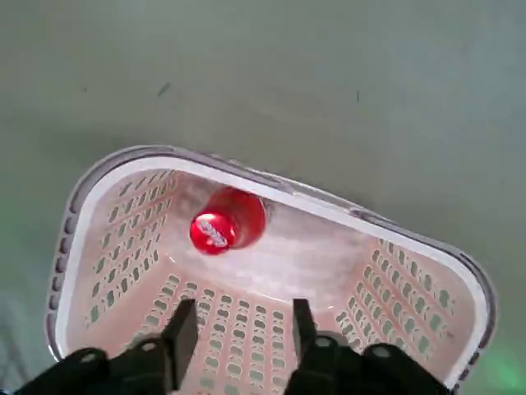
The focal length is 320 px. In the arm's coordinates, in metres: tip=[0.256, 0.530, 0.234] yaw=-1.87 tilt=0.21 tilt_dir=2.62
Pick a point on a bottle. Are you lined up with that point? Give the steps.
Bottle: at (231, 222)
Going straight down, the gripper lands at: (263, 203)
Error right in the picture ≈ -0.021 m
Error up in the picture ≈ 0.006 m (as if seen from straight overhead; perspective puts the point's pixel below the landing spot)
Picture right, in the arm's axes = (cos(yaw), sin(yaw)) = (cos(-1.87), sin(-1.87)) = (-0.295, -0.956)
Picture up, in the arm's axes = (-sin(yaw), cos(yaw)) = (0.956, -0.295)
Move = error right × picture right + error up × picture up = -0.021 × (-0.295, -0.956) + 0.006 × (0.956, -0.295) = (0.012, 0.018) m
New position = tip + move = (0.256, 0.530) + (0.012, 0.018) = (0.268, 0.548) m
Distance to move = √(0.012² + 0.018²) = 0.022 m
Lined up (within 0.02 m)? 0.022 ≥ 0.02, so no
